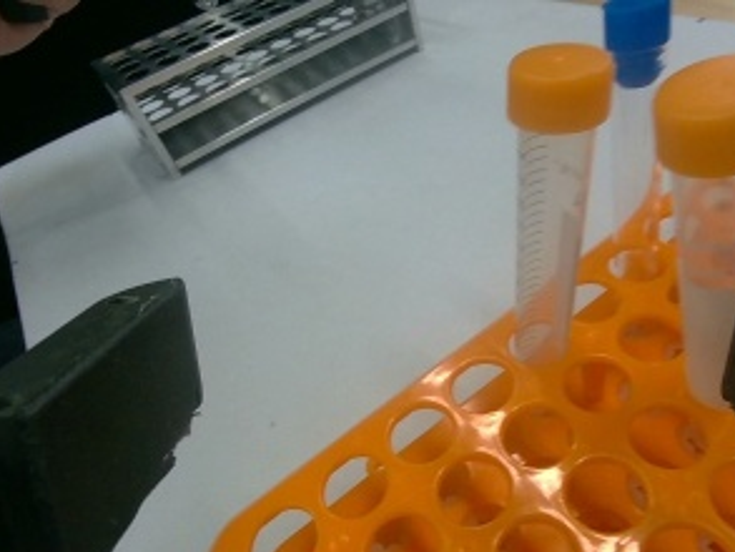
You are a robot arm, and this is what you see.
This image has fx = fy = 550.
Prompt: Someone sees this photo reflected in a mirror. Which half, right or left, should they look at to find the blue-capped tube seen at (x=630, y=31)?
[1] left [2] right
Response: 1

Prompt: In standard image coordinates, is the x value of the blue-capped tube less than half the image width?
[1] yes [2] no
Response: 2

